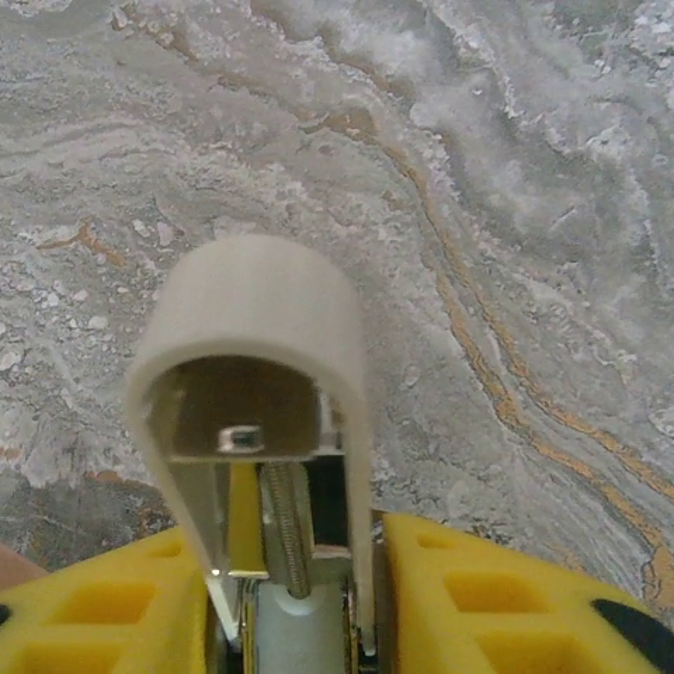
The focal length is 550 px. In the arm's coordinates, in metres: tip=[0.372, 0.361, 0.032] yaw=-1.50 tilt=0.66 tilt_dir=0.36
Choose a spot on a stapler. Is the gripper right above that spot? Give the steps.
Stapler: at (250, 323)
Spot straight below the gripper: (300, 545)
Error right in the image ≈ 0.008 m, ignoring height (the point only appears left of the landing spot because of the viewpoint)
Error up in the image ≈ 0.027 m
Image right, in the arm's axes = (cos(yaw), sin(yaw)) = (cos(-1.50), sin(-1.50)) = (0.071, -0.997)
Image up, in the arm's axes = (-sin(yaw), cos(yaw)) = (0.997, 0.071)
Move = error right · image right + error up · image up = 0.008 · (0.071, -0.997) + 0.027 · (0.997, 0.071) = (0.027, -0.006) m
New position = tip + move = (0.372, 0.361) + (0.027, -0.006) = (0.399, 0.355) m
Distance to move = √(0.027² + (-0.006)²) = 0.028 m
Lined up (within 0.02 m)? 0.028 ≥ 0.02, so no
